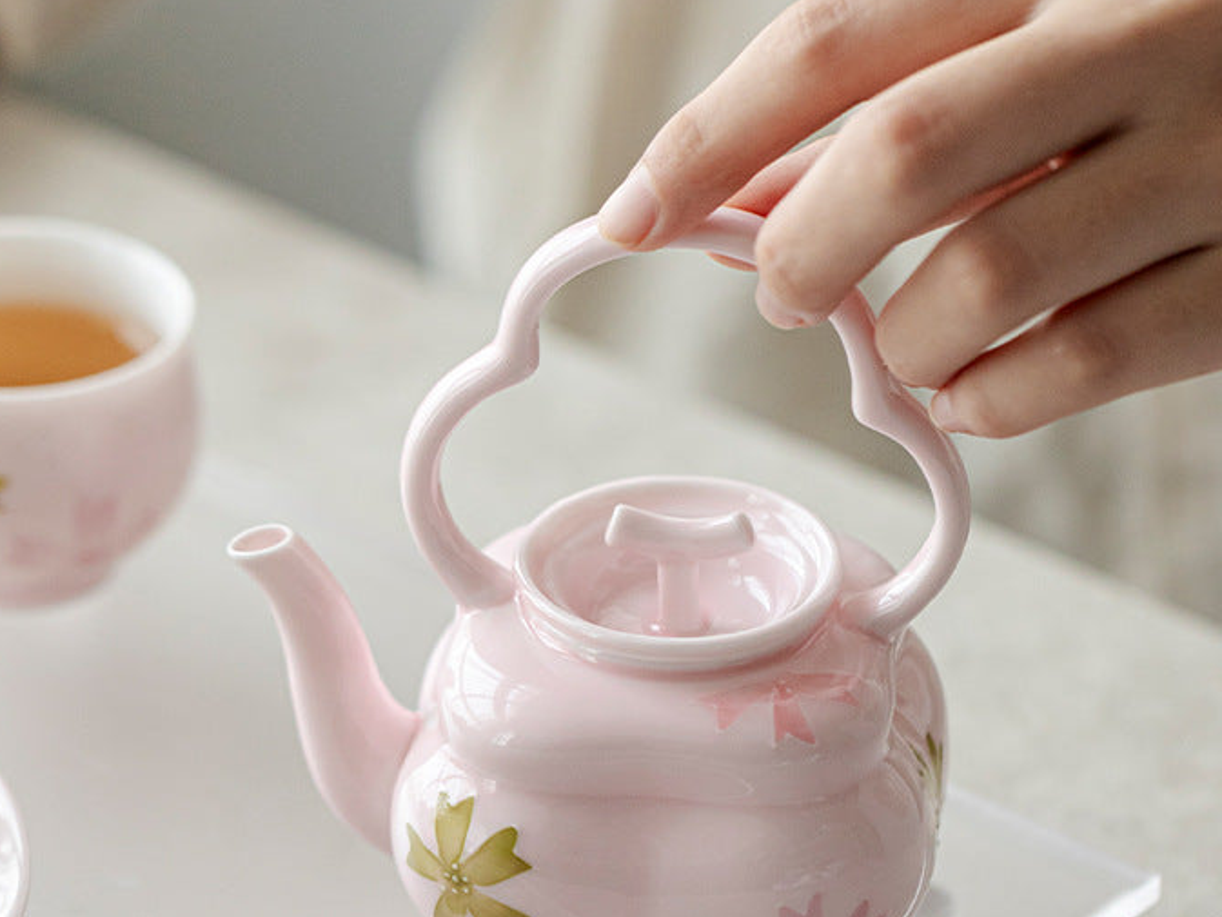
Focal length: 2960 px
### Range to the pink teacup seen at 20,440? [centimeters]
approximately 56.5 cm

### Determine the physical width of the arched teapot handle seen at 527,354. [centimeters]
approximately 8.3 cm

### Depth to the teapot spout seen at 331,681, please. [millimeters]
approximately 496 mm

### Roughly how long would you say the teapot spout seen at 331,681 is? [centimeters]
approximately 5.7 cm

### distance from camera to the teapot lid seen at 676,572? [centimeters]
approximately 46.8 cm

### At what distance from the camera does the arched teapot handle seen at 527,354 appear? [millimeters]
approximately 457 mm

